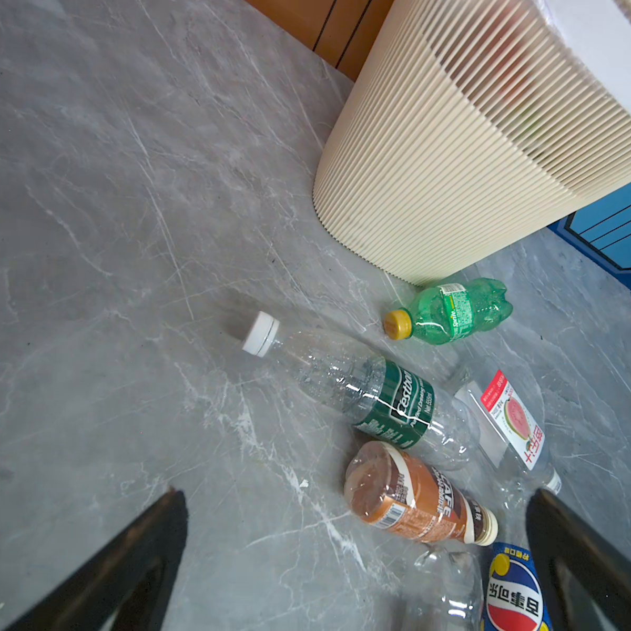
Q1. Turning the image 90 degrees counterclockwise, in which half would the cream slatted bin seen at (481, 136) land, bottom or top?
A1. top

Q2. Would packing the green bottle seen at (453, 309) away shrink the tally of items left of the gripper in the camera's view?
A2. no

